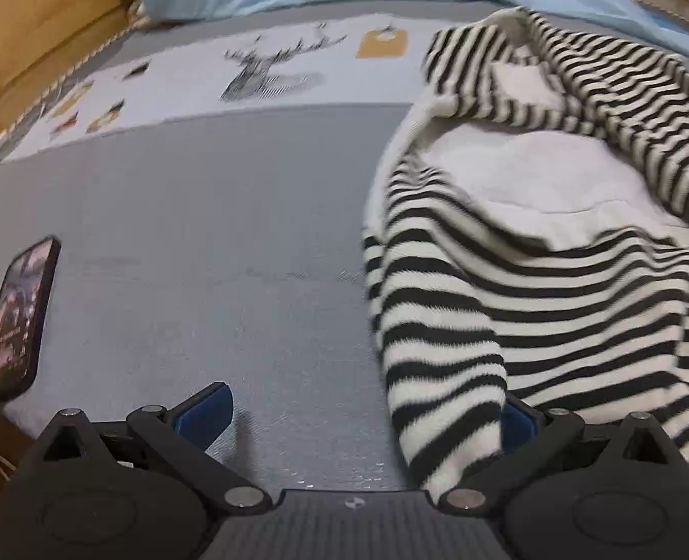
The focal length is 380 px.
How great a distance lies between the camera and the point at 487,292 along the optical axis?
18.9 cm

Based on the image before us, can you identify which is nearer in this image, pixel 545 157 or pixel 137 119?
pixel 545 157

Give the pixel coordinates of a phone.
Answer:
(18, 317)

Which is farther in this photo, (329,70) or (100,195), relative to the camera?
(329,70)

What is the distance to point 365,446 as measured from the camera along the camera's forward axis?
167 mm

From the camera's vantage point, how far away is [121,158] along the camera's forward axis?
364mm

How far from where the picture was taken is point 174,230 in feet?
0.898

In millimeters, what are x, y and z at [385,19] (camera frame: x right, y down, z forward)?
(64, -437, 523)

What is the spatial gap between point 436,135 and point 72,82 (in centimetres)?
91.0

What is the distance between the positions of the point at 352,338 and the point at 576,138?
0.842 ft

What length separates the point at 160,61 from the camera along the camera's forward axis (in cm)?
56.7

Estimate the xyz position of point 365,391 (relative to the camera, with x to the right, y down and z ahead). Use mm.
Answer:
(10, 55, 183)

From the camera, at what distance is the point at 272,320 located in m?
0.215

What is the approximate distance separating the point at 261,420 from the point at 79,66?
111.3 centimetres

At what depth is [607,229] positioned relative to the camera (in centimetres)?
20.4

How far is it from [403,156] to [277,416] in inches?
7.31

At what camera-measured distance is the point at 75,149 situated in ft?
1.365

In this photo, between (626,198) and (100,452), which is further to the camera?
(626,198)
